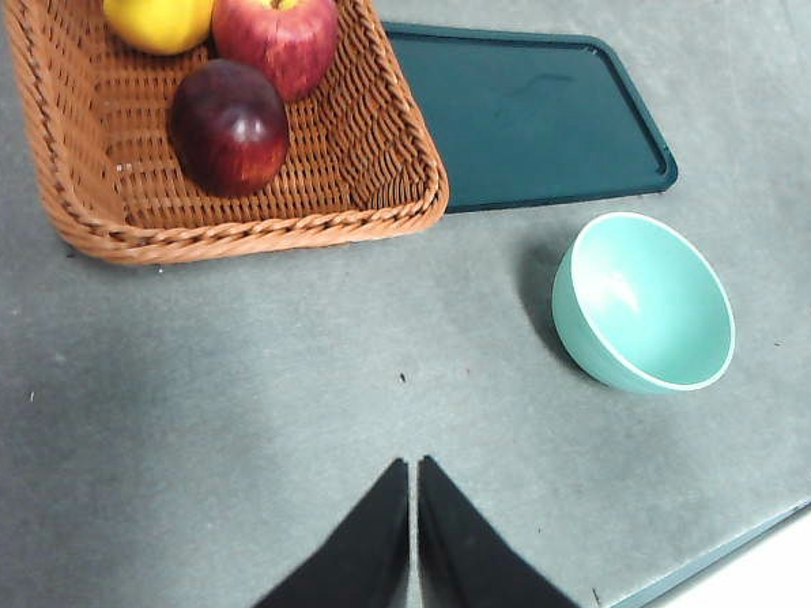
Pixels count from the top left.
Horizontally in the image, which side of the apple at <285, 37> is the gripper on?

Right.

The wicker basket at <363, 176> is the goal: which vertical direction on screen gets the apple there?

Down.

To close up the space between the gripper and the wicker basket at <363, 176>, which way should the gripper move sideways?

Left.

